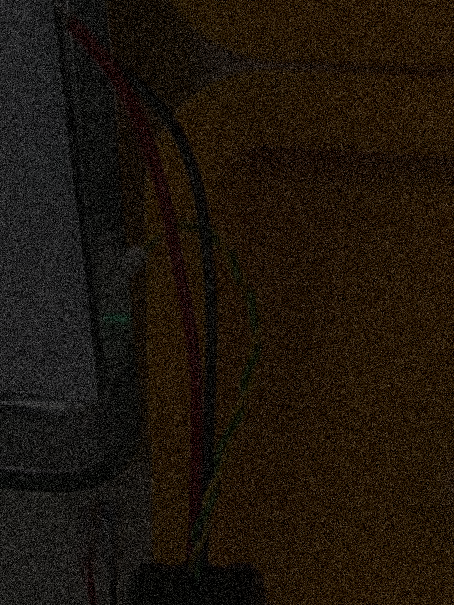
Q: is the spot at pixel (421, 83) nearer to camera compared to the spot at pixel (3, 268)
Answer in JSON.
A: {"value": true}
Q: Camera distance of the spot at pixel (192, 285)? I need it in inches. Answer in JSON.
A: {"value_in": 5.2}
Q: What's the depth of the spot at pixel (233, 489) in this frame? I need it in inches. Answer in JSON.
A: {"value_in": 9.3}
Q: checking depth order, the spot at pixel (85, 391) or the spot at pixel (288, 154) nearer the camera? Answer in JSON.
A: {"value": "spot at pixel (288, 154)"}
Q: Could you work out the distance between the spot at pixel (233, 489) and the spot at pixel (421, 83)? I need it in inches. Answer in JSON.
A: {"value_in": 7.1}
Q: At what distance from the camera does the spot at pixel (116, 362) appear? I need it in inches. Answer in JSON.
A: {"value_in": 7.2}
